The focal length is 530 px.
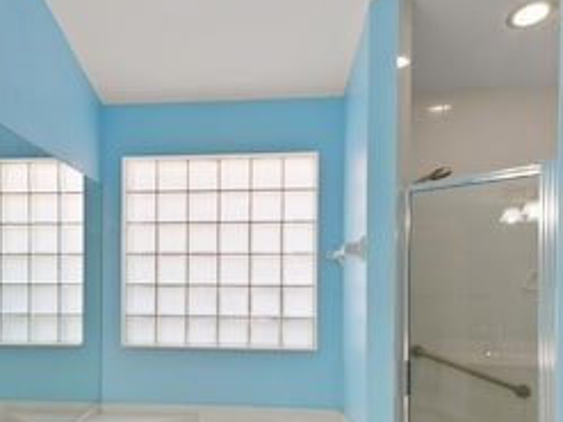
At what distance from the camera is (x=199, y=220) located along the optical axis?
3.36 m

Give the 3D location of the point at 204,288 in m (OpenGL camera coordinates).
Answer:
(-0.52, -0.52, -3.30)

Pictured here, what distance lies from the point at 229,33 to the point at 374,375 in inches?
69.9

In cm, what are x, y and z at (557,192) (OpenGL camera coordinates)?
(90, 4, -199)

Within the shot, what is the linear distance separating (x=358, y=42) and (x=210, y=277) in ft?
5.13

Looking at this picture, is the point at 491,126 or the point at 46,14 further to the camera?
the point at 491,126

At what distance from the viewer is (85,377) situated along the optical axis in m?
2.83

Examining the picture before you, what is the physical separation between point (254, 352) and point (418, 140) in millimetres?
1730

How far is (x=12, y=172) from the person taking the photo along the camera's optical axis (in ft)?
6.69

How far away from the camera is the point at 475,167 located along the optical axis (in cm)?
363

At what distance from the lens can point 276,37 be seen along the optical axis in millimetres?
2797

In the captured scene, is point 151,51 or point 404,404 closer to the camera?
point 404,404

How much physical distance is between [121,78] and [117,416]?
201cm

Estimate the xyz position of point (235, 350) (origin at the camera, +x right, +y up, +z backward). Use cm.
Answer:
(-30, -87, -315)

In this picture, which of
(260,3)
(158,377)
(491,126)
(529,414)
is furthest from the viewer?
(491,126)

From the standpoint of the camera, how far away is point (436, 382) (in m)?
2.35

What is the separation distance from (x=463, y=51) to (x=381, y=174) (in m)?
1.03

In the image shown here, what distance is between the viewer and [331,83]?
332 centimetres

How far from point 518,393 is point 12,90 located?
228cm

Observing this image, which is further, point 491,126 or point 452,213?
point 491,126

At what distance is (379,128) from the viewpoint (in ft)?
8.39

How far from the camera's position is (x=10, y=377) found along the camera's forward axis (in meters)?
2.01

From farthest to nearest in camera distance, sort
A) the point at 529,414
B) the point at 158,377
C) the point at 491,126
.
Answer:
the point at 491,126 > the point at 158,377 > the point at 529,414
